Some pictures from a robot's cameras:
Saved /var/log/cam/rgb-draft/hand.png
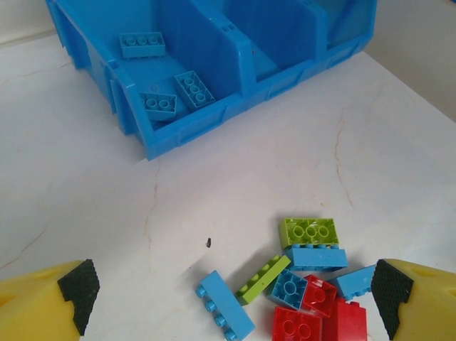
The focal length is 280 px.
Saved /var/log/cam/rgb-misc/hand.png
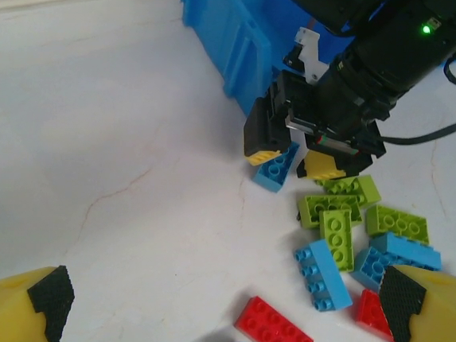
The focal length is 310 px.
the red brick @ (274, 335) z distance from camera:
274 mm
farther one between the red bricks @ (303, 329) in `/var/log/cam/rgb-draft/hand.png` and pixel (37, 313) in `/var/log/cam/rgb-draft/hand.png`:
the red bricks @ (303, 329) in `/var/log/cam/rgb-draft/hand.png`
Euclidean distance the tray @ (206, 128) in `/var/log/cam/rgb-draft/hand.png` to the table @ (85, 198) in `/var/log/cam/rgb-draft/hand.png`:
165 mm
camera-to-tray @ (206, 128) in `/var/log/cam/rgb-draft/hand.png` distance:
361 mm
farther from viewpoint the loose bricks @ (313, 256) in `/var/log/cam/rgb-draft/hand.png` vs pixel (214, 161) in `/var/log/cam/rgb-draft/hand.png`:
pixel (214, 161) in `/var/log/cam/rgb-draft/hand.png`
